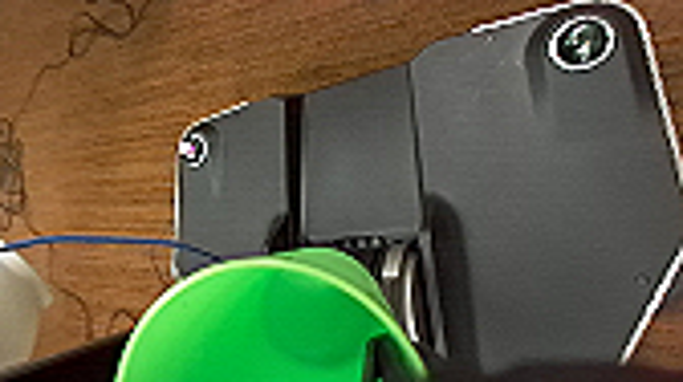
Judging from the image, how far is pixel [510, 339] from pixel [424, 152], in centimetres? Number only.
21

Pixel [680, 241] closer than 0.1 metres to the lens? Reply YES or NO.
NO.

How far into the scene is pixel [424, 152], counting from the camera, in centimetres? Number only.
42

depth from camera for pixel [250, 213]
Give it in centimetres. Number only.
55

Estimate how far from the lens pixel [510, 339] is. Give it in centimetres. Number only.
36

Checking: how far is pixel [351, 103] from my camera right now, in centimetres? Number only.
54

